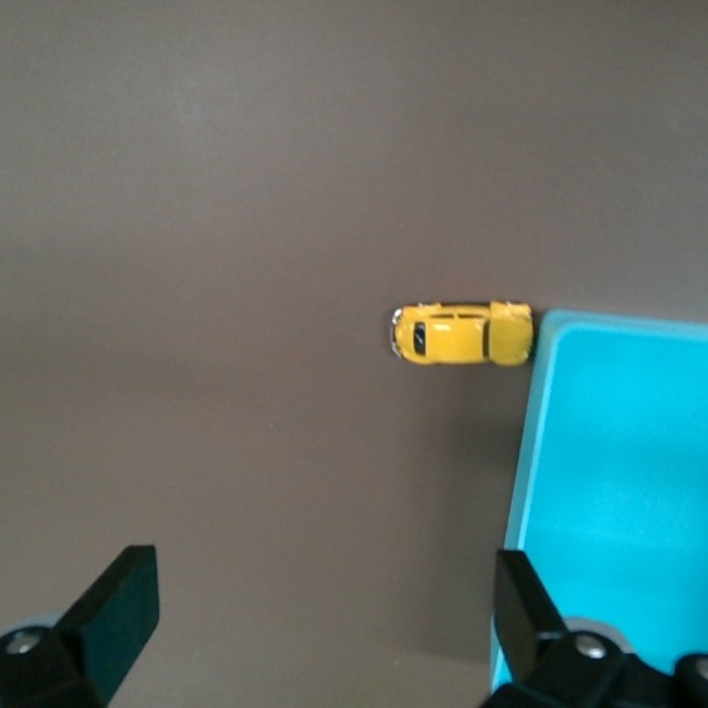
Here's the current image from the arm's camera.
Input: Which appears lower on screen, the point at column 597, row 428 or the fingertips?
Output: the fingertips
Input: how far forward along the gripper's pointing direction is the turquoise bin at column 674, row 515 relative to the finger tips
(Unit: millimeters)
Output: 300 mm
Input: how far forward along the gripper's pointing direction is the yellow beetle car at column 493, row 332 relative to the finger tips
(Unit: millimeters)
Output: 276 mm
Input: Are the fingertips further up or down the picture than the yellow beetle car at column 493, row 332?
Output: down
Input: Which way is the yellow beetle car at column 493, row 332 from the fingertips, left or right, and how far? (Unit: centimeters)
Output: right: 10.6 cm
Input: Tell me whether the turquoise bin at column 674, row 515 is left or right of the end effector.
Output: right
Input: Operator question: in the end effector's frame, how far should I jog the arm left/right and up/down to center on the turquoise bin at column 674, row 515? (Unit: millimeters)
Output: right: 268 mm and down: 111 mm
